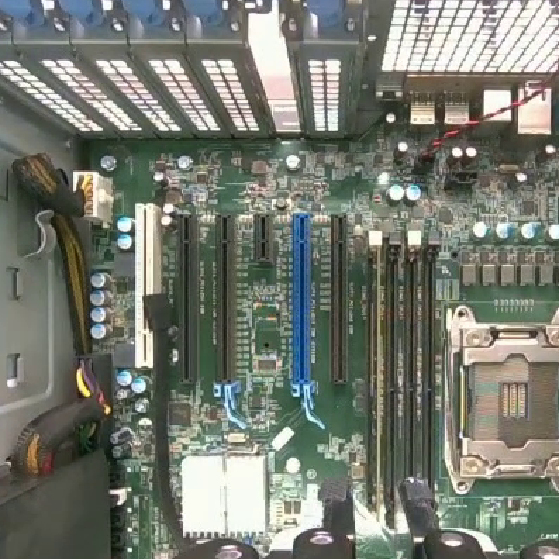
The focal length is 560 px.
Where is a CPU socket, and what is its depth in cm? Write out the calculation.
Pixel: (514, 375)
Edge pixels: (512, 323), (514, 477)
Size in the image = sqrt((514 - 512)^2 + (477 - 323)^2) = 154 px
Actual size: about 8.3 cm
Distance from the camera = focal length * actual size / size in the image = 560 * 8.3 / 154 = 30.2 cm
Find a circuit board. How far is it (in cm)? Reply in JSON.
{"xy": [235, 199], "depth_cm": 30.1}
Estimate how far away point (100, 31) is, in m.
0.191
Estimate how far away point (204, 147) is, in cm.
30.0
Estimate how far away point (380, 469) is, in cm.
29.9
